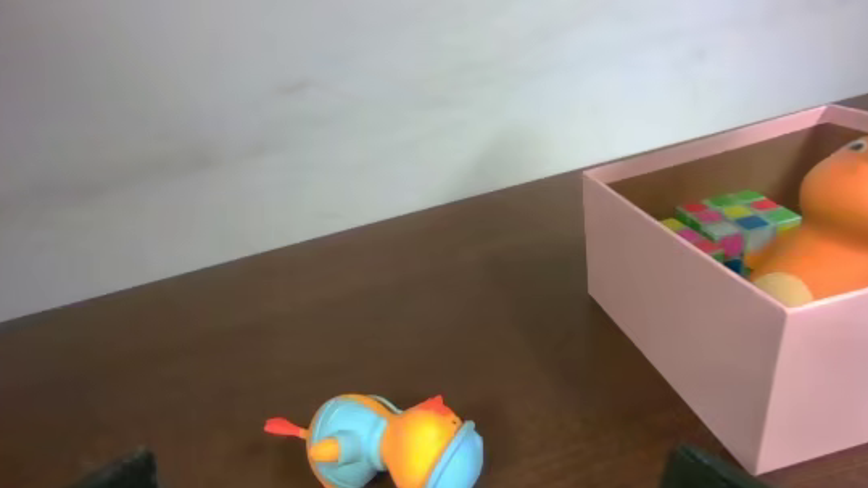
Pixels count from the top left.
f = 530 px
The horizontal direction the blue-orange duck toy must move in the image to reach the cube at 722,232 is right.
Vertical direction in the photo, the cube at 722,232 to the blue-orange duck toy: down.
